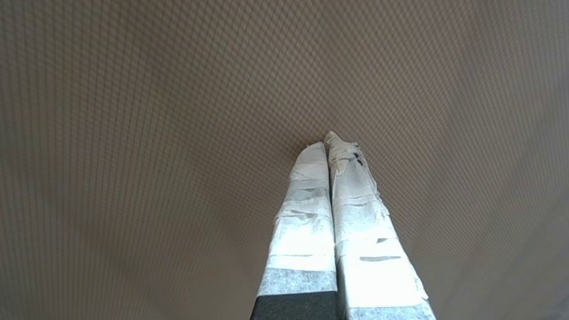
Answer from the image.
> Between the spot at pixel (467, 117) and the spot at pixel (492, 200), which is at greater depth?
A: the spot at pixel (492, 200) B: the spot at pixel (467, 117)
A
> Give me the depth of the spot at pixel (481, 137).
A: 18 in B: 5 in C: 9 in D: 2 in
C
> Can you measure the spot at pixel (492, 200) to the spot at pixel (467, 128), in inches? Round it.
3 in
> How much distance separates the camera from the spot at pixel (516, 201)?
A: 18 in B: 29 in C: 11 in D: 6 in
C
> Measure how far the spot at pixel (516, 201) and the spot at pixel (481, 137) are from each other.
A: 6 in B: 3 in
B
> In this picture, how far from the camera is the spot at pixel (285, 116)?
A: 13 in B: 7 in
B
